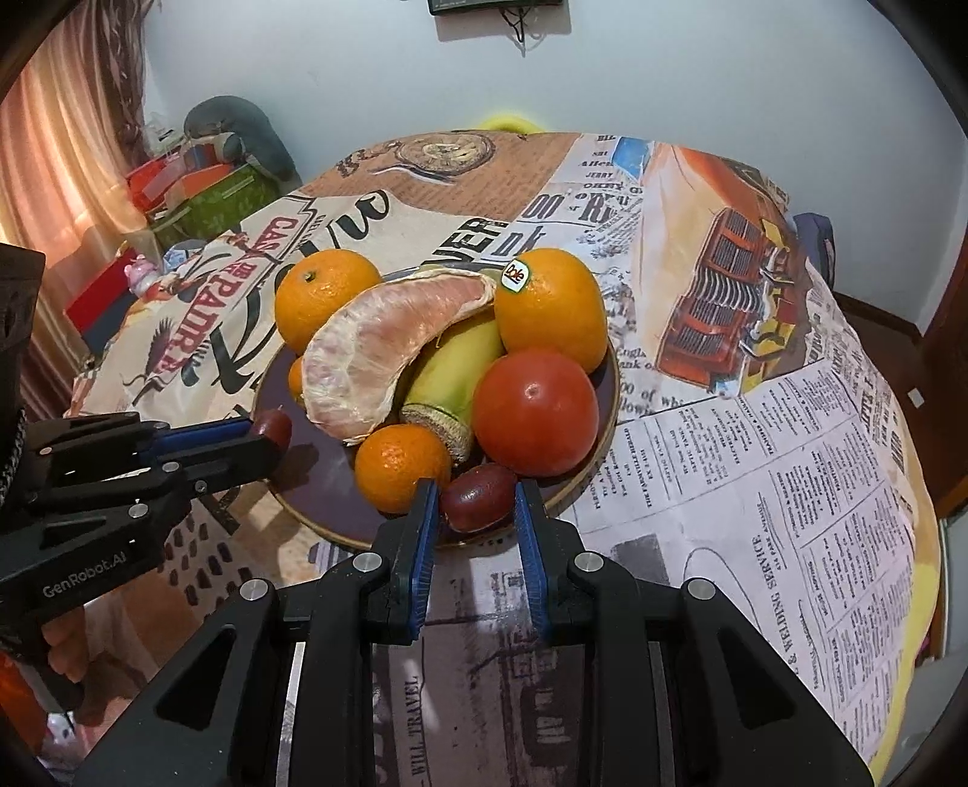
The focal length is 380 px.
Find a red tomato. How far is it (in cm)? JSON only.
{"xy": [536, 405], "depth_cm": 12.9}
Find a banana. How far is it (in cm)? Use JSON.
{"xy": [448, 367], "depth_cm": 16.0}
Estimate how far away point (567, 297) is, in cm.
14.4
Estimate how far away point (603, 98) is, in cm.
82.0
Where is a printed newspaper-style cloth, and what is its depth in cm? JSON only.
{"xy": [761, 465], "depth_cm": 14.1}
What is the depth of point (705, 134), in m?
0.784
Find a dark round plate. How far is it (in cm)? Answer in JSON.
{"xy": [314, 485], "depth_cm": 15.7}
